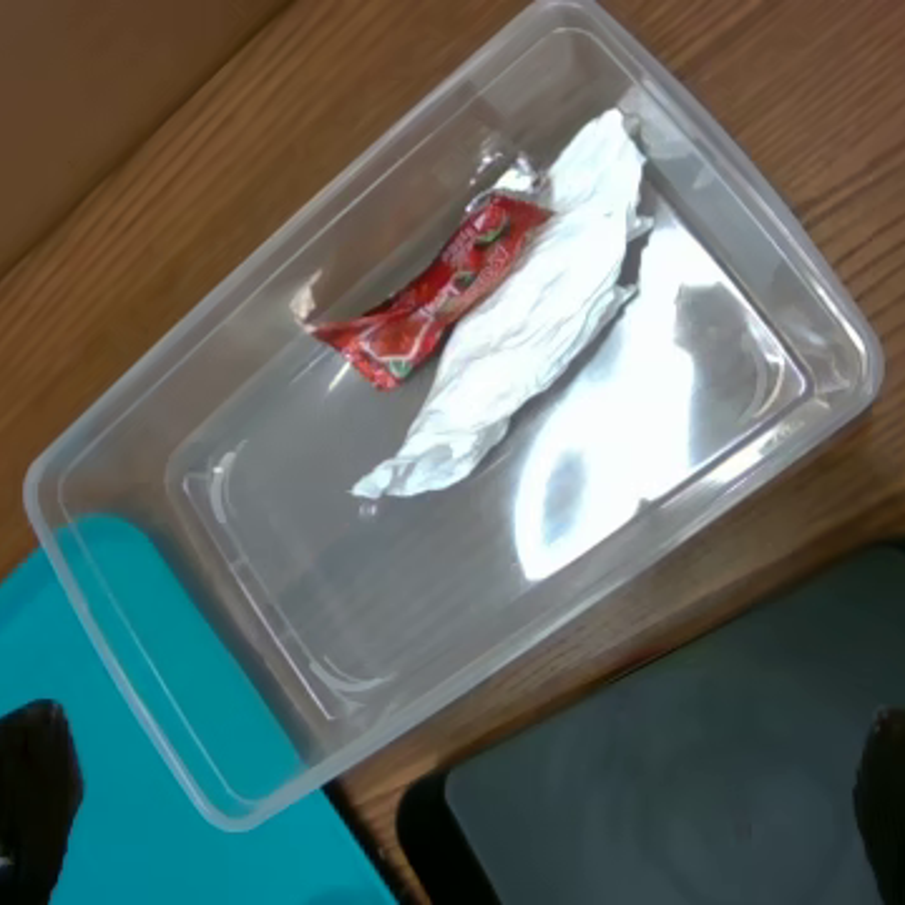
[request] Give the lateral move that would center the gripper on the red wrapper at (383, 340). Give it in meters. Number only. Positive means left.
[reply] 0.040
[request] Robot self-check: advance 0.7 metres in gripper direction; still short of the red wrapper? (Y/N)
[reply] N
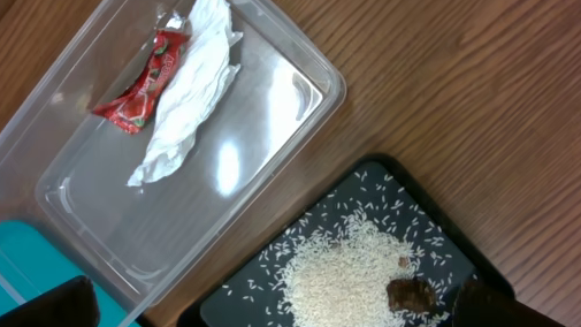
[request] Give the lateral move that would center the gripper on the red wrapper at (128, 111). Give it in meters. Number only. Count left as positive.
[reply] 0.148
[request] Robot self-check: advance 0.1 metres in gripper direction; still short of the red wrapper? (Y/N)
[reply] Y
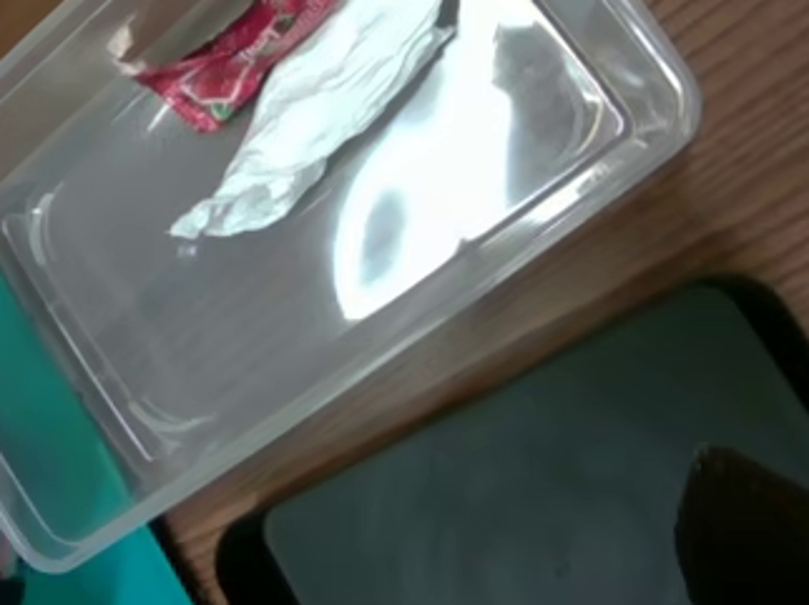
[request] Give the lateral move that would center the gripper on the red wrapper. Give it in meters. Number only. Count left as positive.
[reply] 0.037
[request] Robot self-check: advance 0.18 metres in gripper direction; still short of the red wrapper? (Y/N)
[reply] Y
